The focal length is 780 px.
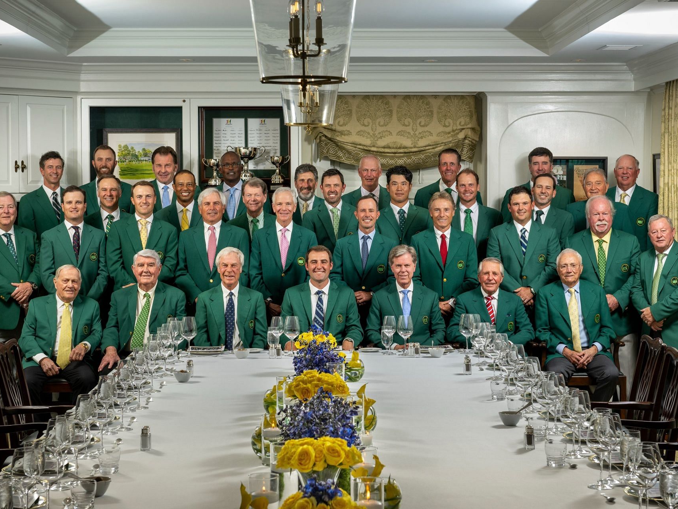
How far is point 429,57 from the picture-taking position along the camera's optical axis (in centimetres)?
667

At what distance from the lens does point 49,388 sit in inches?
191

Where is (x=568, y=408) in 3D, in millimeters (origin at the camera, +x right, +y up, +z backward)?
(841, -565, -2859)

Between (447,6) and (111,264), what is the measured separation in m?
3.15

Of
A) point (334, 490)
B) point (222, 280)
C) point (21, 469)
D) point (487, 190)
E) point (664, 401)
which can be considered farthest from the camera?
point (487, 190)

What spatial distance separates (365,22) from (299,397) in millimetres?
4362

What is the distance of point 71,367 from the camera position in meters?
4.91

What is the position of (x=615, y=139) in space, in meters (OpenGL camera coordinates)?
(2.62, 1.09, -7.38)

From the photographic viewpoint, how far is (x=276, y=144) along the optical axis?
7.50 metres

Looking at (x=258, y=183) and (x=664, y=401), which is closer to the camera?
(x=664, y=401)

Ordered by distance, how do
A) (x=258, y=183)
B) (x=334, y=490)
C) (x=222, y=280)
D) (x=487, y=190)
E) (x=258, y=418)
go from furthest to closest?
(x=487, y=190)
(x=258, y=183)
(x=222, y=280)
(x=258, y=418)
(x=334, y=490)

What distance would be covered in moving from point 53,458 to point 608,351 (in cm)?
383

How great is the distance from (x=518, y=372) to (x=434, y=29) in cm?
386

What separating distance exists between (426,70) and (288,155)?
1.52m

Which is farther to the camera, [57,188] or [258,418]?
[57,188]

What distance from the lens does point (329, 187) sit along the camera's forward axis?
6113 mm

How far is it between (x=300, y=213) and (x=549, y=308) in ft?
7.48

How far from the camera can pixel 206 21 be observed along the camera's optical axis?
617 cm

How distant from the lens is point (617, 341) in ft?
17.4

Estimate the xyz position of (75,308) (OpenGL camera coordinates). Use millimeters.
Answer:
(-1698, -347, -4986)

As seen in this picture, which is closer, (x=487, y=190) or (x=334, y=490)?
(x=334, y=490)

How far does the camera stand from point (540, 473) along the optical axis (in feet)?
7.83

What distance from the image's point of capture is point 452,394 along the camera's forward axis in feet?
11.4
